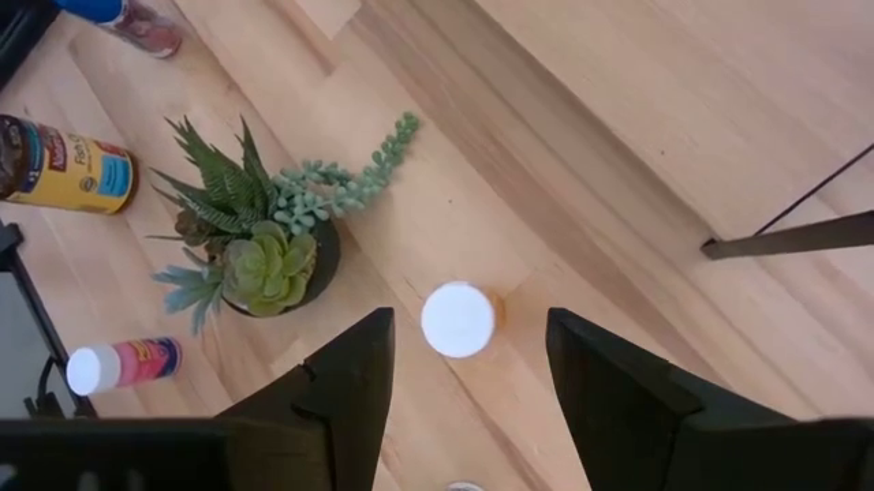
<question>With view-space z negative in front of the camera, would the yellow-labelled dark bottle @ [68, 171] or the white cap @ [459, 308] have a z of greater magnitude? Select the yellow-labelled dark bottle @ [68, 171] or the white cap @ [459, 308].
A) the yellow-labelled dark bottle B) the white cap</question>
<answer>A</answer>
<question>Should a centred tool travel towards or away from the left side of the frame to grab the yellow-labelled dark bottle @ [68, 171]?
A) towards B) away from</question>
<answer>A</answer>
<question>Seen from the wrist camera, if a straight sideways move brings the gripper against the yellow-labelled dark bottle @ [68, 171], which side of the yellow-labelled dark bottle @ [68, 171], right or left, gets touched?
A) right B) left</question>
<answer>A</answer>
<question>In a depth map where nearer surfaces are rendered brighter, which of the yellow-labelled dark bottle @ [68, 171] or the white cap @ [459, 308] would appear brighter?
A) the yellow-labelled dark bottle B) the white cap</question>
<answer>B</answer>
